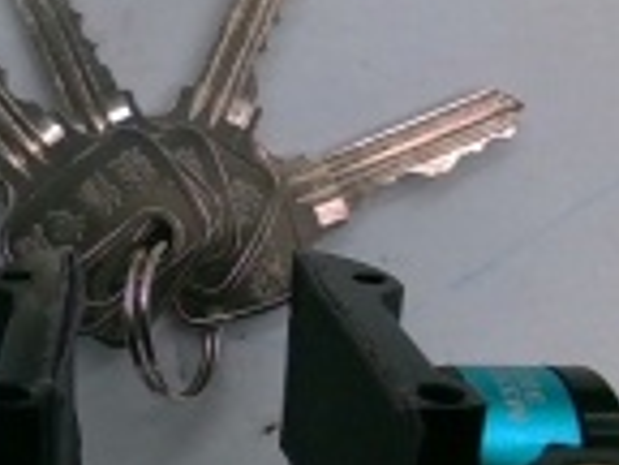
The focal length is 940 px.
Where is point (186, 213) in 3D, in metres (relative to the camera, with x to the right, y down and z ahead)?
(-0.016, -0.002, 0.121)

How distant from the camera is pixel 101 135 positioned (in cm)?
11.9

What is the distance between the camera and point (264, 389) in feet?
0.416

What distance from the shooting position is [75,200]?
0.385 ft

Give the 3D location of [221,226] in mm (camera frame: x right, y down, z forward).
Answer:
(-12, -1, 123)

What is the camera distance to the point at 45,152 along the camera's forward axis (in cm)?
11.8

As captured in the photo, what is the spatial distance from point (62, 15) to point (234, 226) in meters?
0.036

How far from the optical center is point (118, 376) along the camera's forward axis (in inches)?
4.83

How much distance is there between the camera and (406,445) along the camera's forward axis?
0.074 meters

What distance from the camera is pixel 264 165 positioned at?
0.126 metres

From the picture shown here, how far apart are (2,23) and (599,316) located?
0.089m

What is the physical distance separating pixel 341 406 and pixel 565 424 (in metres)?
0.018

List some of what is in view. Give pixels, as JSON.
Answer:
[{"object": "split ring", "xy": [139, 290]}]

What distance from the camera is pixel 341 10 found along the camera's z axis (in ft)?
0.427

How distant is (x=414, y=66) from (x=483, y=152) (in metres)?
0.015

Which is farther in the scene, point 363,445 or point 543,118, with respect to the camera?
point 543,118
